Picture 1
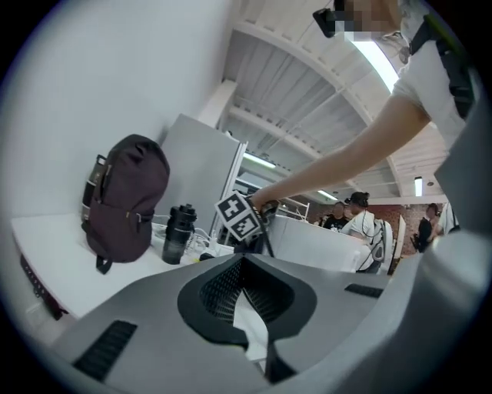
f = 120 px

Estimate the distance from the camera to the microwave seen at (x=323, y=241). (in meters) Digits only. 0.28
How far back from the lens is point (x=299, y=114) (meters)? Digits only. 1.76
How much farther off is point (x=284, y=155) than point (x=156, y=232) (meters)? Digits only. 2.78
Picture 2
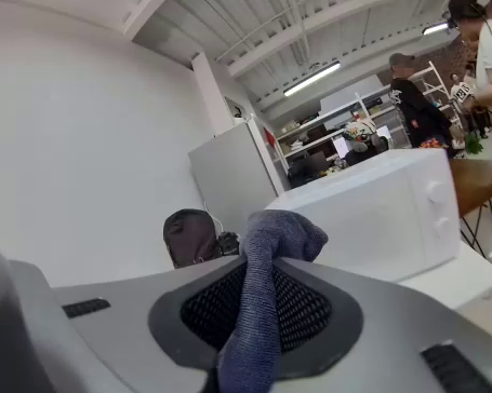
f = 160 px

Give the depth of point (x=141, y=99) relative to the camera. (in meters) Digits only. 0.98
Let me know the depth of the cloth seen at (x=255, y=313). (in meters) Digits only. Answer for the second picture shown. 0.10
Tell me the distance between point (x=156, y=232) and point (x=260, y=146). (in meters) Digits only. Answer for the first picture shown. 3.29
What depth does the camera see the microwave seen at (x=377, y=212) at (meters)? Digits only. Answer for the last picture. 0.26
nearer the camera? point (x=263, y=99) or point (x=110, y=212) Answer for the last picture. point (x=110, y=212)
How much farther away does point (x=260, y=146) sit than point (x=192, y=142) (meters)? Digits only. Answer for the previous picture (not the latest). 2.49
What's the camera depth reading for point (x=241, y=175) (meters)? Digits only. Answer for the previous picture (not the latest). 3.93
